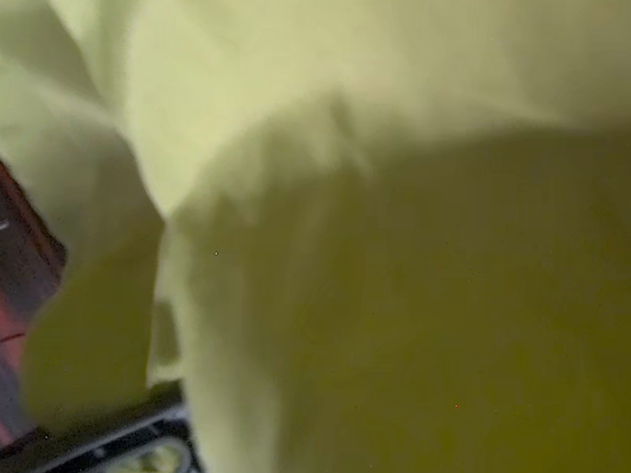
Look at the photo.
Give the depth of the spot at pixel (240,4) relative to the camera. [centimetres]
about 7.1 centimetres
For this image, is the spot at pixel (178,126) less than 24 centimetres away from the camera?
yes
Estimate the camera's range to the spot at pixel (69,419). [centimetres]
about 16.1 centimetres
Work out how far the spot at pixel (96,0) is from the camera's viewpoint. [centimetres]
about 9.4 centimetres
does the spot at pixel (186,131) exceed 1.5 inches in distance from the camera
yes
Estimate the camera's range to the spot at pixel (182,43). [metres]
about 0.085 metres
